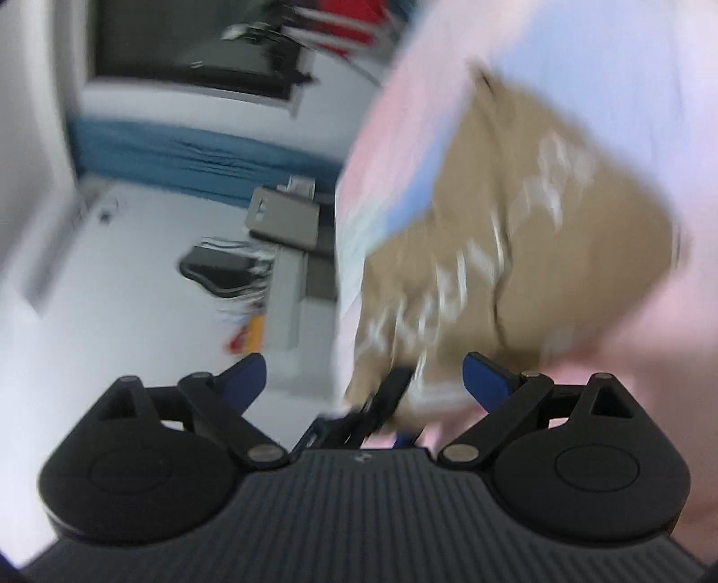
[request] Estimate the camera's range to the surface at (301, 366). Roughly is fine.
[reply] ~130cm
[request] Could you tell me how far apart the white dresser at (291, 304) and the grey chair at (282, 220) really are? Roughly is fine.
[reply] ~42cm
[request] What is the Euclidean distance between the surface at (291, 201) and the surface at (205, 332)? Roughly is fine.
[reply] ~83cm
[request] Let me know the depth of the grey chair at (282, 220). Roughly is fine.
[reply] ~155cm
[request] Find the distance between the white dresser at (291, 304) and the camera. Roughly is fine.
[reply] ~143cm
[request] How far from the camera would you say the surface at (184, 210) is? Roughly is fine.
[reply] ~197cm
